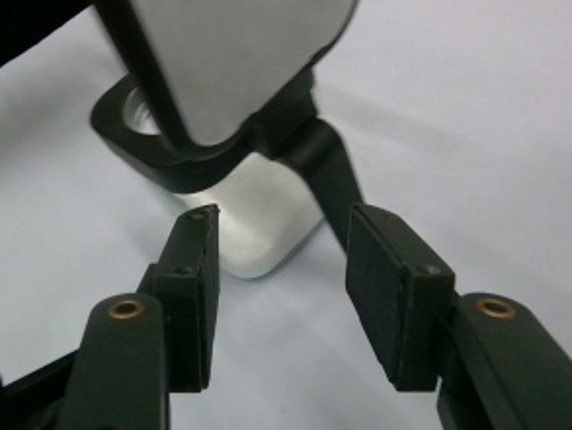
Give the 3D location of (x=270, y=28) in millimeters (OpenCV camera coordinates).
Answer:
(-4, -43, 97)

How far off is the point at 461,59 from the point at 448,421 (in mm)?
225

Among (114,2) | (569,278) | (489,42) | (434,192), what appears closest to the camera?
(114,2)

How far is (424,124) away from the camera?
223 mm

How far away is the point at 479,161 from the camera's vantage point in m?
0.200

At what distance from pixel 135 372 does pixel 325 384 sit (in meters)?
0.116

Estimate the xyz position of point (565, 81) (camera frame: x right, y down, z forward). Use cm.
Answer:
(13.3, -6.4, 21.5)

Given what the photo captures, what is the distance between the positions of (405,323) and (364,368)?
91 millimetres

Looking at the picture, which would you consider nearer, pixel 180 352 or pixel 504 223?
pixel 180 352

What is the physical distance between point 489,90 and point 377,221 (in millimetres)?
169

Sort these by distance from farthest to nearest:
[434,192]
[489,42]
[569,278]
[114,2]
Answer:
[489,42] → [434,192] → [569,278] → [114,2]

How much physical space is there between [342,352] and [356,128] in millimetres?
124

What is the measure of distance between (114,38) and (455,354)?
79mm

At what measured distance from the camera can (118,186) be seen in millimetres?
262

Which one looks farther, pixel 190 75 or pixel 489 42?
pixel 489 42

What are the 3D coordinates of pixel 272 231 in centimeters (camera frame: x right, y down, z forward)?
(-0.7, 0.8, 20.6)

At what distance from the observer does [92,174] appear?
276 millimetres

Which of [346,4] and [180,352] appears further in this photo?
[346,4]

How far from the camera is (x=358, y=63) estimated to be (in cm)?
26.9

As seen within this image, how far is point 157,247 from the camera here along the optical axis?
0.222 meters

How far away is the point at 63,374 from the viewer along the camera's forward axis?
6.4 cm

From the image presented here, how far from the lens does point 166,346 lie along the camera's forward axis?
64 millimetres

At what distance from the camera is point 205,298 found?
0.246 feet
